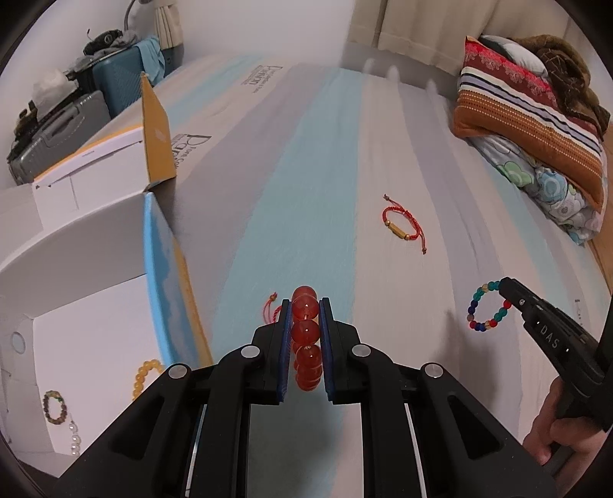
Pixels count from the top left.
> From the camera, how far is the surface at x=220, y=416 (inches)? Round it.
2 in
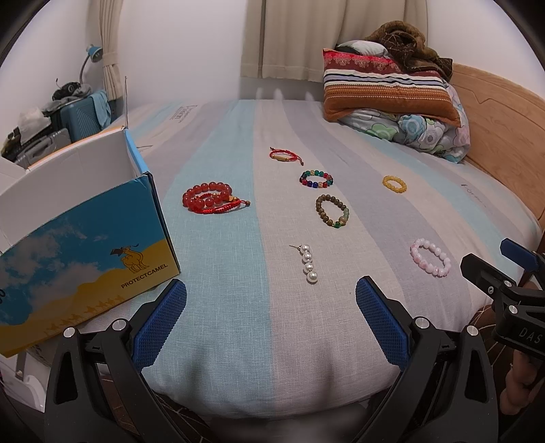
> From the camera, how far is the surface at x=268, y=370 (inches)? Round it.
6 in
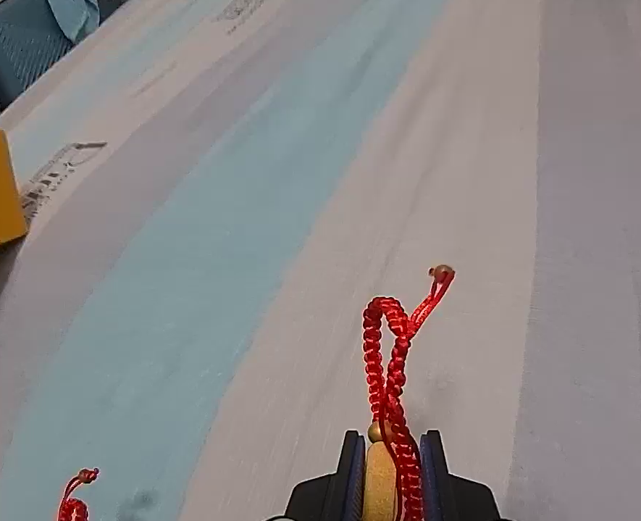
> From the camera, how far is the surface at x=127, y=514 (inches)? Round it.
8 in
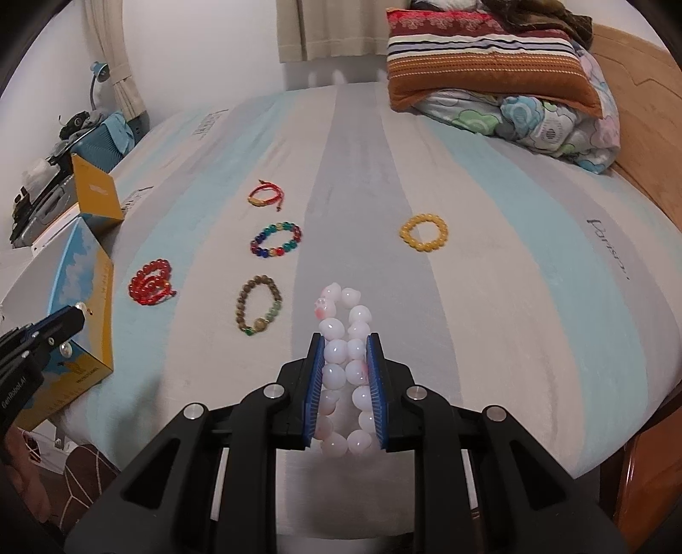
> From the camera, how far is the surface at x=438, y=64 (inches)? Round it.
21 in
